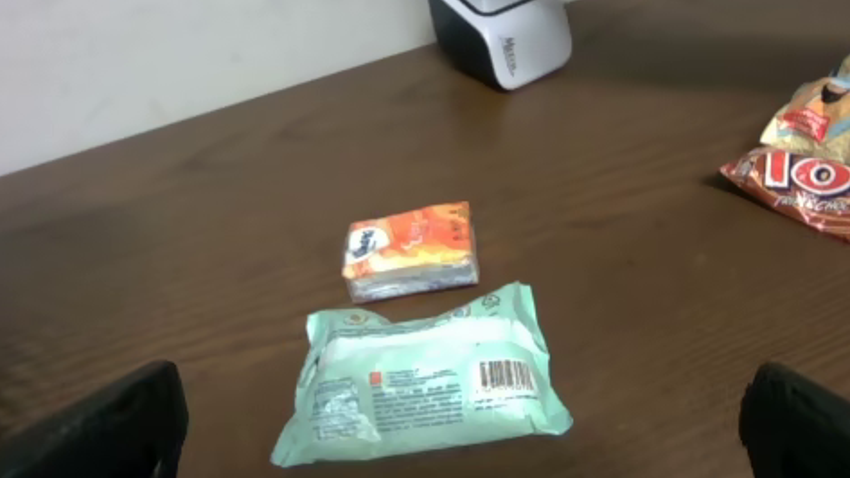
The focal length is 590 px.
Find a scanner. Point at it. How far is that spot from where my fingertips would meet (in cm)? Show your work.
Where the fingertips would meet: at (453, 395), depth ≈ 9.5 cm
Scanner: at (500, 20), depth ≈ 49.0 cm
Forward = object depth - fingertip depth = 49.0 - 9.5 = 39.5 cm
Right of the fingertips ≈ 3.5 cm
Down from the fingertips ≈ -17.5 cm
Total distance = √(forward² + right² + down²) = √(39.5² + 3.5² + (-17.5)²) = 43.3 cm
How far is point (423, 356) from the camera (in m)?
0.26
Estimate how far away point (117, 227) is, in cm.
43.7
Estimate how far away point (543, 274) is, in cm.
33.1
